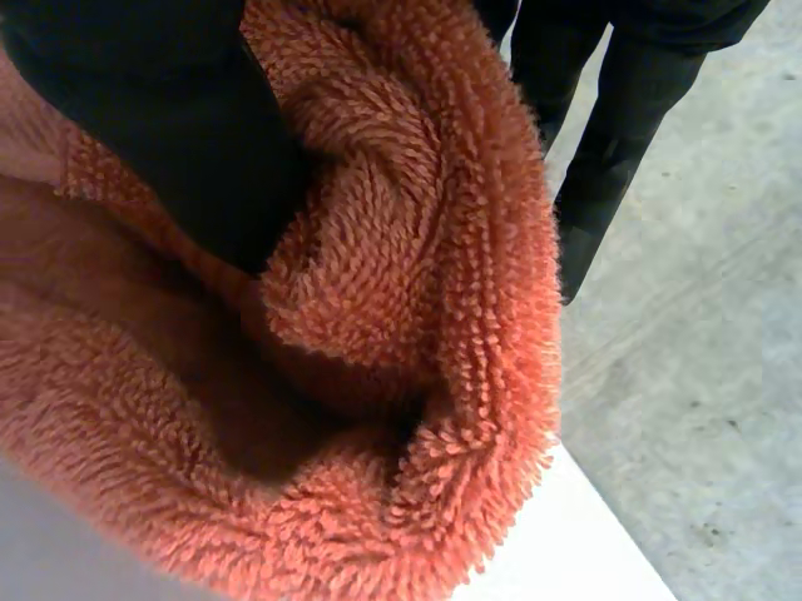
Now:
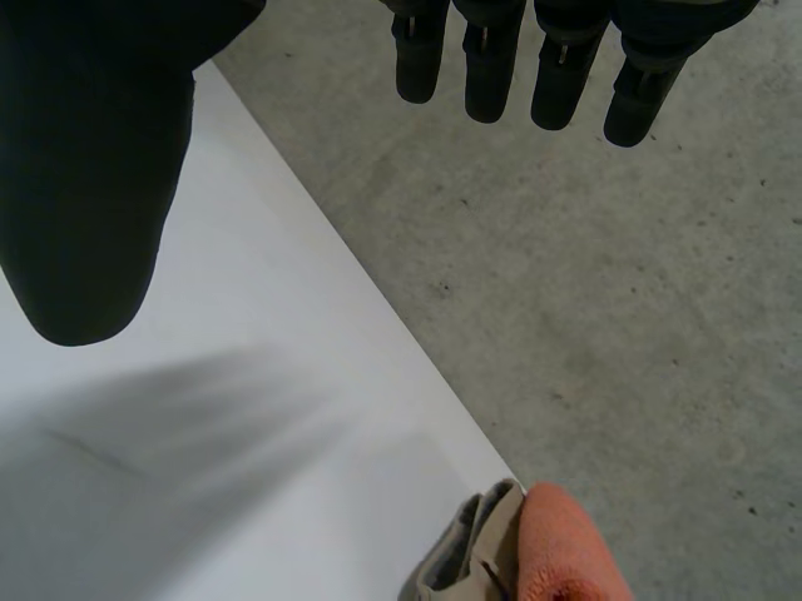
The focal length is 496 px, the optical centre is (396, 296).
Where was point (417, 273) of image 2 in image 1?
[672, 507]
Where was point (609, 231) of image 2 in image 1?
out of view
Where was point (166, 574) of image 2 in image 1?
out of view
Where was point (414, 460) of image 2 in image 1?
out of view
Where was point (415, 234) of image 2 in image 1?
[665, 457]
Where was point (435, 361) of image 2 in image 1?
out of view
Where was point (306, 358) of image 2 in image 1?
out of view
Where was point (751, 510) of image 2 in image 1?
out of view
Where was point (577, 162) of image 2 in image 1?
out of view
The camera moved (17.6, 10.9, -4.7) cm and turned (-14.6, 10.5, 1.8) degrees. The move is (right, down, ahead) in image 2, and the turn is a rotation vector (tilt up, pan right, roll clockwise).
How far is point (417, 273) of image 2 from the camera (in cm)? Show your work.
Same point in image 1: (672, 507)
Lens distortion: small
With the camera's turn undone = (672, 507) rotated by (14.6, -10.5, -1.8) degrees = (553, 353)
Shift in x = 553 - 417 = 136 px
Pixels from centre = 553 - 396 = 157 px
Depth = (focal length × move right - pixels from centre × move ahead) / shift = (496 × 17.6 - 157 × (-4.7)) / 136 = (8729.6 - (-737.9)) / 136 = 9467.5 / 136 = 69.6 cm
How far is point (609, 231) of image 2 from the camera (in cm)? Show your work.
Same point in image 1: out of view, so can't triangulate
Depth by eye ≈ 61.1 cm
